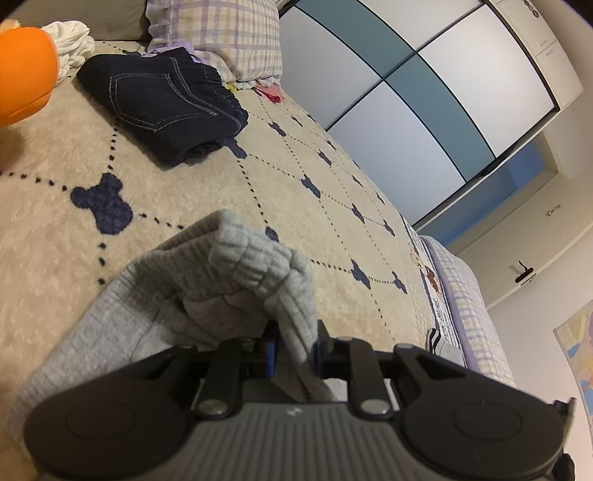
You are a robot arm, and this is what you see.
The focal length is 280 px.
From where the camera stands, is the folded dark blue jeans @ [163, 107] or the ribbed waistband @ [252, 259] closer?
The ribbed waistband.
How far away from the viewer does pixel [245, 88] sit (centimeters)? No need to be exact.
70 cm.
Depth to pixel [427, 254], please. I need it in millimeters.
1196 mm.
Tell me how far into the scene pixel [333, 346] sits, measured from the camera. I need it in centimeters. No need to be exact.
11 cm.
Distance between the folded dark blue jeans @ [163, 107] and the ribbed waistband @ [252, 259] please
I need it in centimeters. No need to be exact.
25 cm.
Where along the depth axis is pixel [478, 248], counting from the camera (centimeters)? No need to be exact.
220 cm.
